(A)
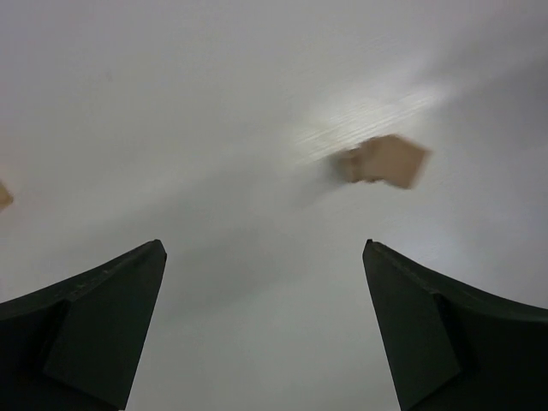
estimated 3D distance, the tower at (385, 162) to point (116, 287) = 0.195 m
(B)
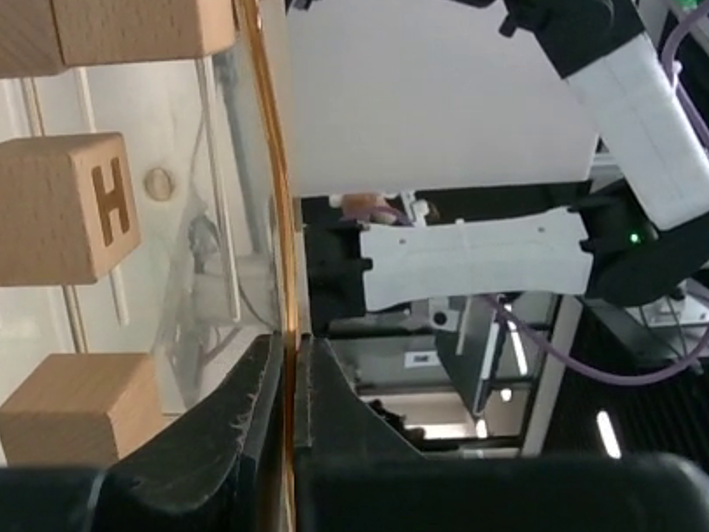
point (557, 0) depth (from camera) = 0.407 m
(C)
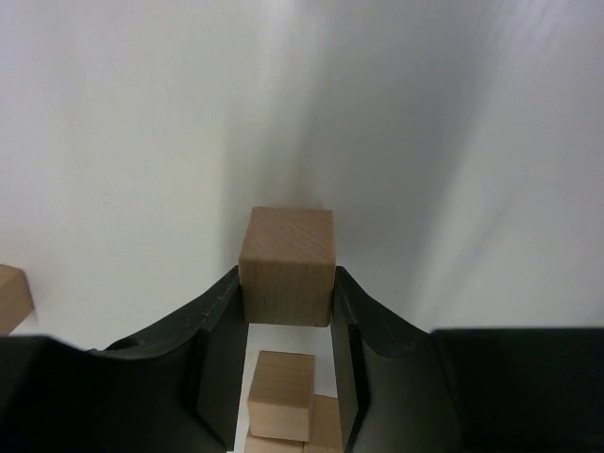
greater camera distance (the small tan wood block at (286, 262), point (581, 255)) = point (581, 255)
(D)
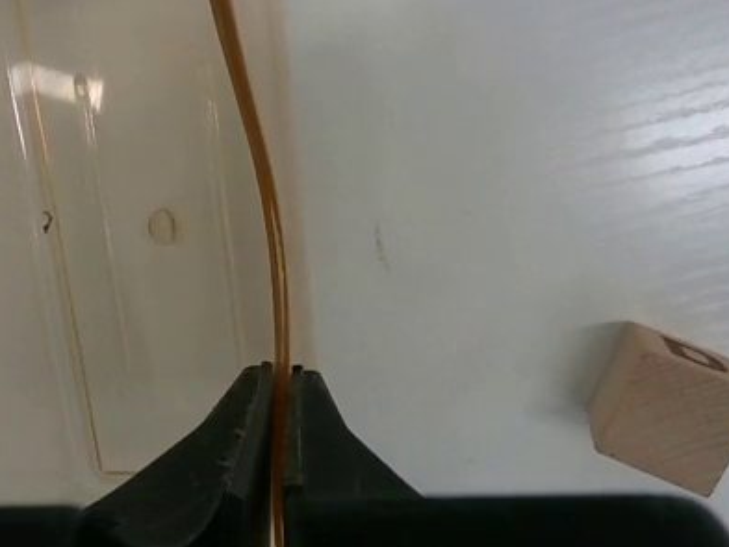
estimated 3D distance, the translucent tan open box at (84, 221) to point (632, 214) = 0.140 m
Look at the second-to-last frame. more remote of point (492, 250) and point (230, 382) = point (492, 250)
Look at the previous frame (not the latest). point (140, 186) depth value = 0.146 m
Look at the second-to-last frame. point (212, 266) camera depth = 0.164 m
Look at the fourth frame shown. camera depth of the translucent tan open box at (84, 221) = 0.167 m
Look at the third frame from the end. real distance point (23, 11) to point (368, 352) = 3.992 m
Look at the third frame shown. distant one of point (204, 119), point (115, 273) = point (115, 273)
